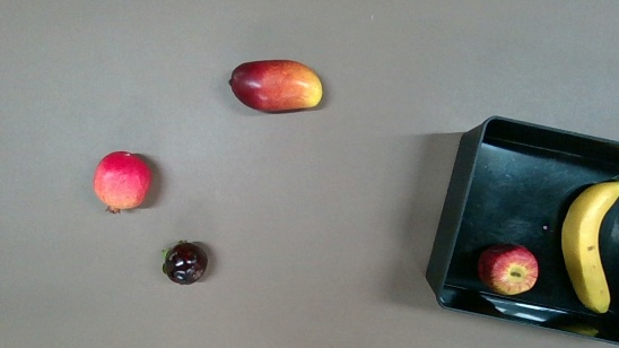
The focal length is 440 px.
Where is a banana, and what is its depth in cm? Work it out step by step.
Pixel: (589, 244)
Edge pixels: (578, 296), (607, 182)
Size in the image = sqrt((607 - 578)^2 + (296 - 182)^2) = 118 px
Physical size ≈ 16.3 cm
Distance from the camera = focal length * physical size / size in the image = 440 * 16.3 / 118 = 60.8 cm
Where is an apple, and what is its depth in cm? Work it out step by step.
Pixel: (508, 269)
Edge pixels: (508, 244), (508, 295)
Size in the image = 295 - 244 = 51 px
Physical size ≈ 6.8 cm
Distance from the camera = focal length * physical size / size in the image = 440 * 6.8 / 51 = 58.7 cm
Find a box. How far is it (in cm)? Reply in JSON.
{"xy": [451, 233], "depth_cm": 55.9}
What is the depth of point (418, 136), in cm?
61.7
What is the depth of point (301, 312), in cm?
66.8
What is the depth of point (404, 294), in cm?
65.7
